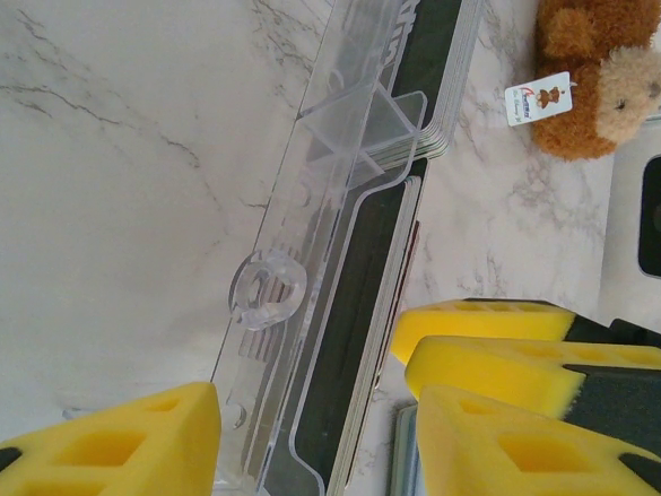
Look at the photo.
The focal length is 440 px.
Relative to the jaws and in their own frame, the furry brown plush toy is 229 millimetres right, 59 millimetres up and 352 millimetres forward.
